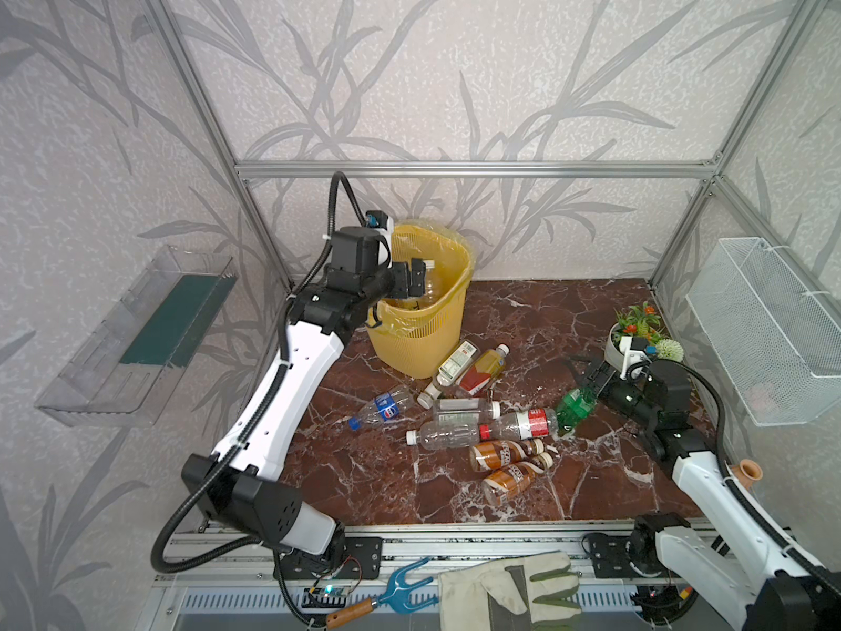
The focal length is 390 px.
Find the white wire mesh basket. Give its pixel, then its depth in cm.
(789, 357), 63.7 cm
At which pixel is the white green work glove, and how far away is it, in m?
(520, 591), 0.707 m
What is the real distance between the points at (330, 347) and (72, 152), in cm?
50.8
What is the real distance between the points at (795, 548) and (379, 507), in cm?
67.7
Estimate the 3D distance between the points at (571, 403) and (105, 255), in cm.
95.4
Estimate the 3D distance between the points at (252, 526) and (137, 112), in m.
0.742
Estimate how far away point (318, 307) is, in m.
0.501
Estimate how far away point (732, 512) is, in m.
0.482
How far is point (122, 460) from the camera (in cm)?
67.0
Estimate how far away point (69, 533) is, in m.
0.573
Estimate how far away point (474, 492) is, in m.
0.833
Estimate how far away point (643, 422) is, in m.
0.670
